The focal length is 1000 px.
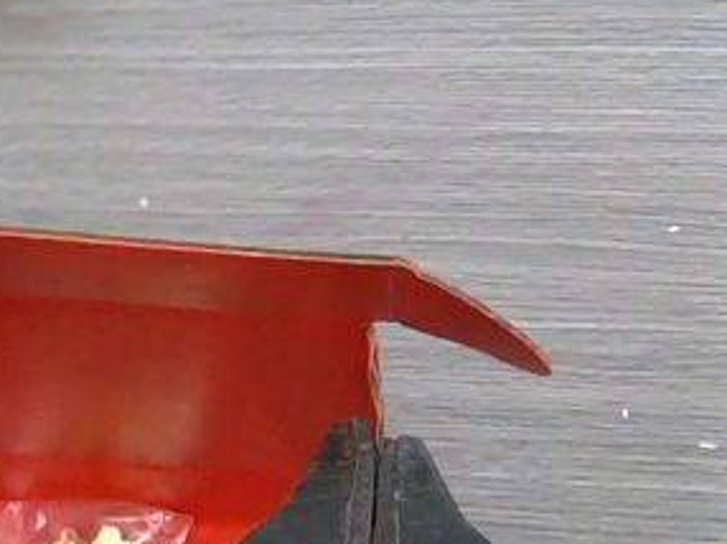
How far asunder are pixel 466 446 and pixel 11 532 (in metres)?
0.110

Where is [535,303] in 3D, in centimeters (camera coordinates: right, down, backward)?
(4.6, 0.9, -26.7)

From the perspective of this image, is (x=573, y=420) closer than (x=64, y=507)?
No

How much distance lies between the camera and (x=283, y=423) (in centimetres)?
17.6

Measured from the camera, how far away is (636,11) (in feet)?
1.037

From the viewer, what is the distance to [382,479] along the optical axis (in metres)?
0.120

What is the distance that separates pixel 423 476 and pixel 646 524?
0.132 meters

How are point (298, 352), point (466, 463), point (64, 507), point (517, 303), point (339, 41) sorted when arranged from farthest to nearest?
point (339, 41), point (517, 303), point (466, 463), point (64, 507), point (298, 352)

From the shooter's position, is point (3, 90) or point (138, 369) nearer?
point (138, 369)

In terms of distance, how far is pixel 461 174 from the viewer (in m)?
0.292

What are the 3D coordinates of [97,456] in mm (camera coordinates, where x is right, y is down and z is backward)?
(-54, 38, -202)

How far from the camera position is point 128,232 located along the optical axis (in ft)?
0.971

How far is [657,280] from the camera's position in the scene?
0.266 m

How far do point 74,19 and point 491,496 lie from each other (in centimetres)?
21.8

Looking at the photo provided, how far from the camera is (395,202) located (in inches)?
11.41

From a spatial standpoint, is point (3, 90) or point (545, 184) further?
point (3, 90)

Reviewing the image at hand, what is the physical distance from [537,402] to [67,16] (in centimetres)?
21.0

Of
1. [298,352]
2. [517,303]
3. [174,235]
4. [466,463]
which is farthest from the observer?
[174,235]

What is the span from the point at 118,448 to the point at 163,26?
0.603 feet

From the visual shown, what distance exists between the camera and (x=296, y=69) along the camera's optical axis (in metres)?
0.321

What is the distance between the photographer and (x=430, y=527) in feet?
0.335

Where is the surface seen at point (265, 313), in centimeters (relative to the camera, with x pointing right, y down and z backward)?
(-1.4, 0.6, -14.3)

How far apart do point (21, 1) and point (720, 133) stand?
0.237 meters
